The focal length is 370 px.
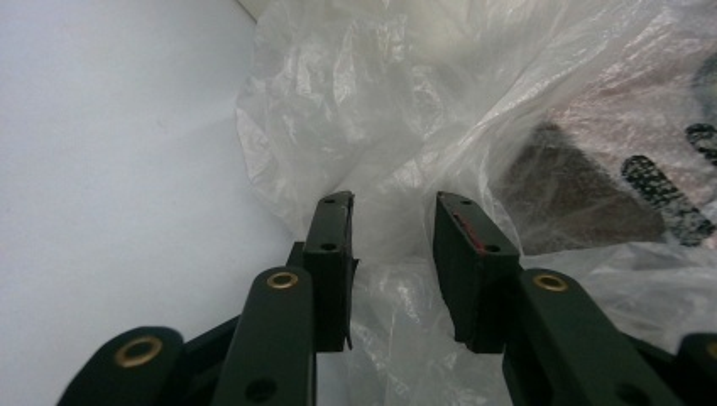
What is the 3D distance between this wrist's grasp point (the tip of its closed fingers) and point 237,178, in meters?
0.06

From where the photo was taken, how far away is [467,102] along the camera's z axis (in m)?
0.10

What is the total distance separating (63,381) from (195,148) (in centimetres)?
8.1

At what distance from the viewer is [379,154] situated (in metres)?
0.10

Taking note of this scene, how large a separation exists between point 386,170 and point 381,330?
4.2 cm

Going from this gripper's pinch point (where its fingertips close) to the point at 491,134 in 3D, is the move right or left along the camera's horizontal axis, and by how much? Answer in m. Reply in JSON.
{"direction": "right", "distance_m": 0.029}

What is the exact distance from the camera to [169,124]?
14.2cm

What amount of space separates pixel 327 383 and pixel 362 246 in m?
0.04

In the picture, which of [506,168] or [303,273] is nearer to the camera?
[303,273]

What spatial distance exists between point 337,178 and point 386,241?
22 mm

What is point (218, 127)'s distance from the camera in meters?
0.14

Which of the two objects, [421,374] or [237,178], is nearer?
[421,374]

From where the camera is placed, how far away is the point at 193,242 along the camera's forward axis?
0.382 ft

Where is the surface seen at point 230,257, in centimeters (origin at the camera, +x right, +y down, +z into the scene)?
(-4.0, 1.7, 11.5)

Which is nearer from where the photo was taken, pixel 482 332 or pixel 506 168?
pixel 482 332

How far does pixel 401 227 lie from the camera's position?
10.2 centimetres

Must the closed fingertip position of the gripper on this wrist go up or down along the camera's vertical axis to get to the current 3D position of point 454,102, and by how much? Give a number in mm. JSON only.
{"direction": "up", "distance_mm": 36}

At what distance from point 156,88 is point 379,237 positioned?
0.12 metres

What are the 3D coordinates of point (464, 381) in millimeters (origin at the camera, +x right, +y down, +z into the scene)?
(24, 40, 82)

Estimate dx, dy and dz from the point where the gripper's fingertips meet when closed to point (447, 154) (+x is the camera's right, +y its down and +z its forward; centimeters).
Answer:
(1.5, -2.1, -1.0)

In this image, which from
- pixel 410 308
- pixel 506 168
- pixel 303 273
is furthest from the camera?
pixel 506 168

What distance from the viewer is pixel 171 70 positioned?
15.9 cm

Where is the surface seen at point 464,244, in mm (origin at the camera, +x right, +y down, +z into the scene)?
(22, 9, 77)

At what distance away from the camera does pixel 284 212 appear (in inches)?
4.14

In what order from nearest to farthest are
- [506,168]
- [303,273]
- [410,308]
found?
[303,273] → [410,308] → [506,168]

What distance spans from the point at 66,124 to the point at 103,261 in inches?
2.51

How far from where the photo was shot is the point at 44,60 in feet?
0.51
